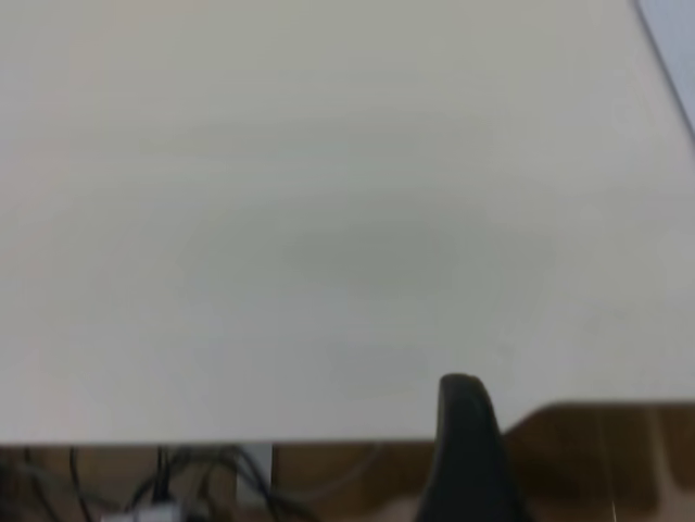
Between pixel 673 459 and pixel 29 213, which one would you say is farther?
pixel 673 459

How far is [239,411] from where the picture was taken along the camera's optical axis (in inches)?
17.63

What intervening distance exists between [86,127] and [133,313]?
16.3 centimetres

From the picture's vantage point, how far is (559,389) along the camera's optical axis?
1.478ft

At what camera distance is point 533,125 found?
0.524 m

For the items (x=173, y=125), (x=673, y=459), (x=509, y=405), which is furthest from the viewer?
(x=673, y=459)

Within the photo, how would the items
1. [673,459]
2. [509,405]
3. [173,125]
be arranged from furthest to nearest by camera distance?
[673,459], [173,125], [509,405]

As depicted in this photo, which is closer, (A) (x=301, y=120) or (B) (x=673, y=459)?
(A) (x=301, y=120)

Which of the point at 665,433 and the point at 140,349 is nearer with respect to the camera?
the point at 140,349

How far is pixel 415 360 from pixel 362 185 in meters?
0.141

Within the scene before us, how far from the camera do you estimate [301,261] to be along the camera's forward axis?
48.6 centimetres

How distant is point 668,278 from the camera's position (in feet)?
1.567

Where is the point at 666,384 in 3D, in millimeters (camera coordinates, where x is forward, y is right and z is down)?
(450, 209, 77)

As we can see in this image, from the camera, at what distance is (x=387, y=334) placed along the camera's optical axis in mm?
466

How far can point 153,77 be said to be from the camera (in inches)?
21.49

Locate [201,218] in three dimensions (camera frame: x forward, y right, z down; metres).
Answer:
(0.500, -0.115, -0.038)

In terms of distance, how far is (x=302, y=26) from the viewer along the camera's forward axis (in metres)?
0.561

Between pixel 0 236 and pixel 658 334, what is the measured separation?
1.569ft

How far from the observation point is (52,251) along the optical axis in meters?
0.493

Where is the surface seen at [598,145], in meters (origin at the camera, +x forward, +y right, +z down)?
(0.517, 0.188, -0.095)

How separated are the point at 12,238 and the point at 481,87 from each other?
1.240 feet

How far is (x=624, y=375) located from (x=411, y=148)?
0.742ft

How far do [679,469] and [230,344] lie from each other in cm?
95.9
